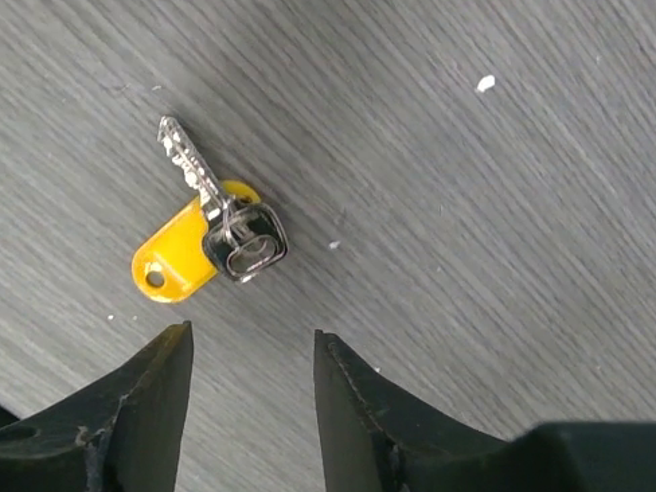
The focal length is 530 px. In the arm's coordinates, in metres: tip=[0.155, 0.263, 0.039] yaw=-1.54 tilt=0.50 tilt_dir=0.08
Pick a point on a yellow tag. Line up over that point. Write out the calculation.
Yellow tag: at (172, 266)
Spot straight below the gripper: (254, 306)
Error right in the picture ≈ -0.025 m
Error up in the picture ≈ 0.015 m
Picture right, in the arm's axes = (cos(yaw), sin(yaw)) = (cos(-1.54), sin(-1.54)) = (0.031, -1.000)
Picture up, in the arm's axes = (-sin(yaw), cos(yaw)) = (1.000, 0.031)
Move = error right × picture right + error up × picture up = -0.025 × (0.031, -1.000) + 0.015 × (1.000, 0.031) = (0.014, 0.025) m
Goal = tip + move = (0.155, 0.263) + (0.014, 0.025) = (0.169, 0.288) m
Length of the move = √(0.014² + 0.025²) = 0.029 m
Lined up to begin with (within 0.02 m)? 0.029 ≥ 0.02, so no
